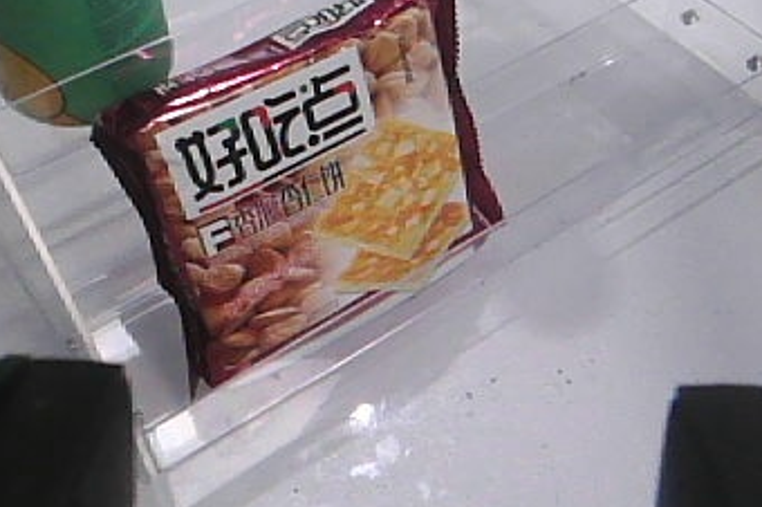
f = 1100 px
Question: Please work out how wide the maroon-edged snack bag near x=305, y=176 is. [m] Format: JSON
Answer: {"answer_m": 0.136}

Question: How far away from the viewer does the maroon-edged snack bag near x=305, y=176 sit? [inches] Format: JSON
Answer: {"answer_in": 15.7}

